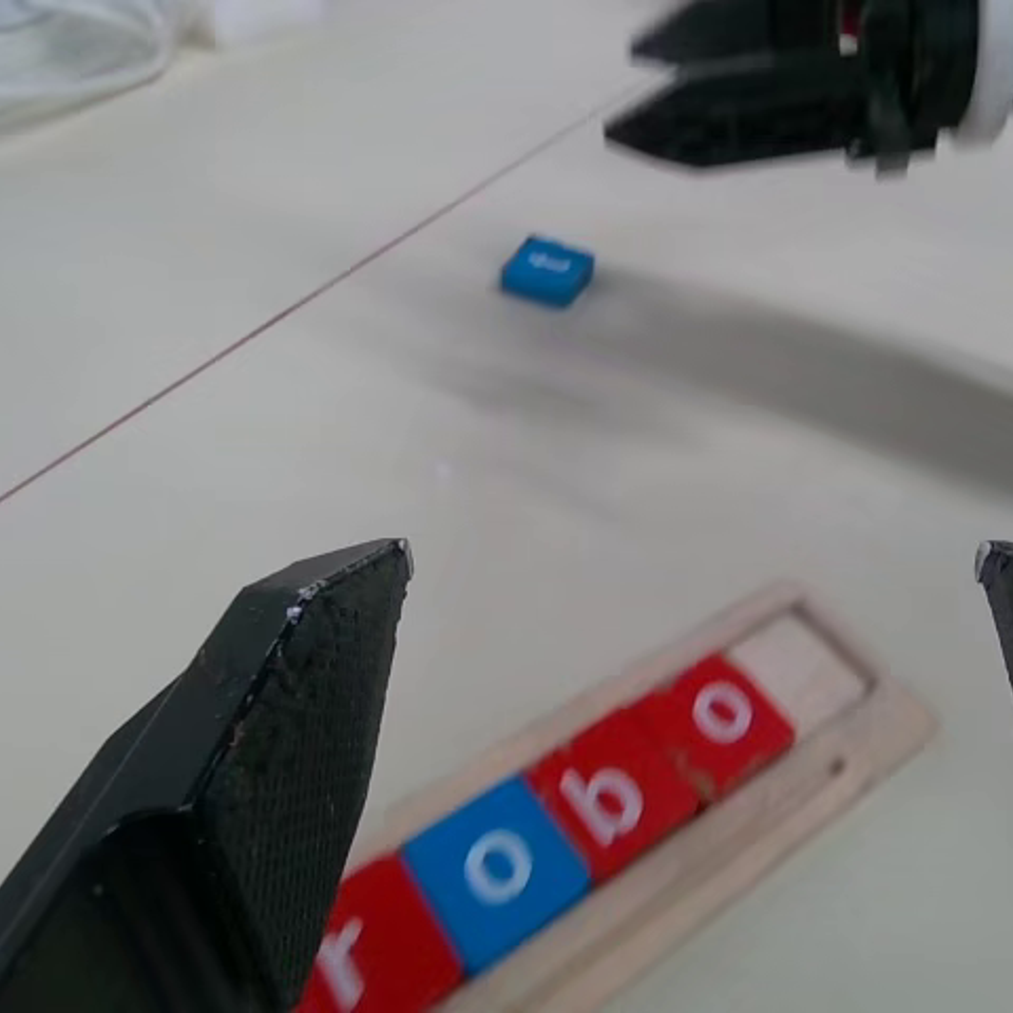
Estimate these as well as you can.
estimated width of the red tile seen at (608, 786) (cm): 3.1
the blue block seen at (497, 870) width estimate (cm): 3.0
